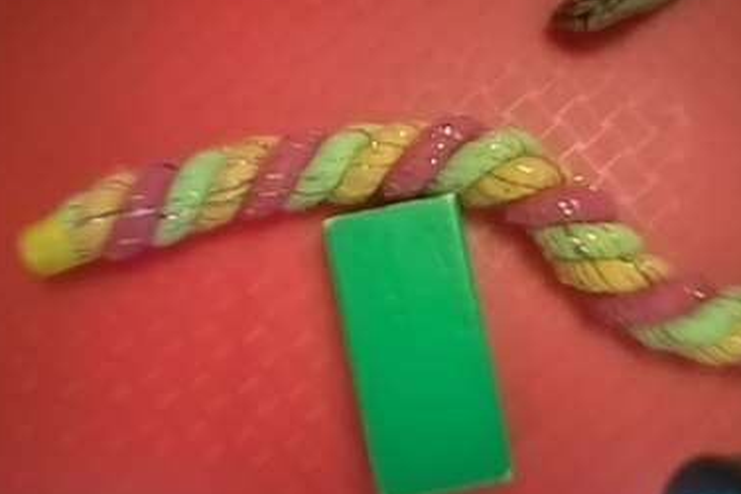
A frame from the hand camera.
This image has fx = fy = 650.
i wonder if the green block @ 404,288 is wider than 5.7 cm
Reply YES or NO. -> NO.
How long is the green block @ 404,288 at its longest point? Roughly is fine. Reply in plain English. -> The true length of the green block @ 404,288, not its pixel size, is 0.06 m.
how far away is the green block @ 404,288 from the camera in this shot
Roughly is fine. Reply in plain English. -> In camera coordinates, the green block @ 404,288 has a depth of 0.13 m.
